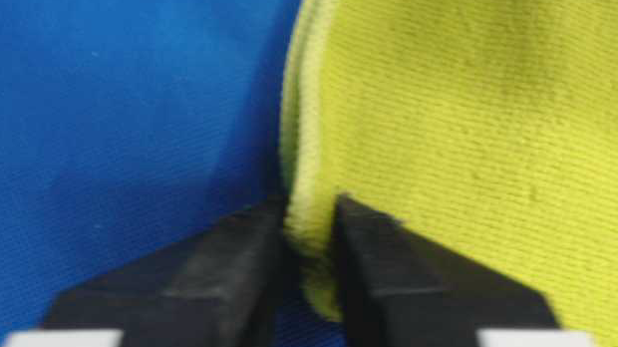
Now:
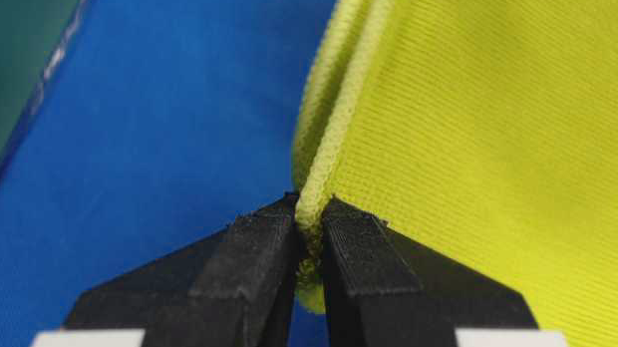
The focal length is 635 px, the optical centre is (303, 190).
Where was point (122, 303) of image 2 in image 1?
on the gripper
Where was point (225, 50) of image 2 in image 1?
out of view
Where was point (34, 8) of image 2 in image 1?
out of view
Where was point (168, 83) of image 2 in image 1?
out of view
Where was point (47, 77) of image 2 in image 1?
out of view
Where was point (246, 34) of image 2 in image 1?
out of view
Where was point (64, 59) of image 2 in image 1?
out of view
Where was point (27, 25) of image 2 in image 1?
out of view
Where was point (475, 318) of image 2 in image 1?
on the gripper
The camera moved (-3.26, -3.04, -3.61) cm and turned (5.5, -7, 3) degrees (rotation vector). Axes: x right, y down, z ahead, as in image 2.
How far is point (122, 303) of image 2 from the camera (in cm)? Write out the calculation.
Match in image 1: it moves with the camera, so can't triangulate
Depth by eye ≈ 7.8 cm
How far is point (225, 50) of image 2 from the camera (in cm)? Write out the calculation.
Match in image 1: out of view, so can't triangulate
Depth by eye ≈ 22.5 cm
